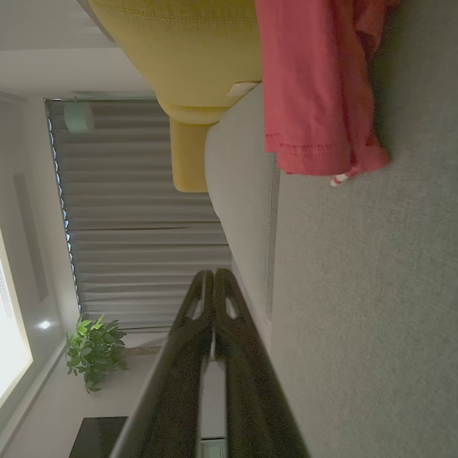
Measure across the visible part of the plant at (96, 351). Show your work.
Actual size ≈ 64.9 cm
Edges: (77, 327), (112, 371)
Size in the image = sqrt((112 - 77)^2 + (371 - 327)^2) = 56 px
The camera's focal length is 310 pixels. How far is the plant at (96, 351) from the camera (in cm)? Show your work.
Depth = focal length * actual size / size in the image = 310 * 64.9 / 56 = 359.3 cm
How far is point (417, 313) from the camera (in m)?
0.158
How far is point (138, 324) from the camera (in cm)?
443.2
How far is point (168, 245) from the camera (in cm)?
409.4
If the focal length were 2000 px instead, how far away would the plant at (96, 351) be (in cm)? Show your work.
Depth = focal length * actual size / size in the image = 2000 * 64.9 / 56 = 2317.9 cm
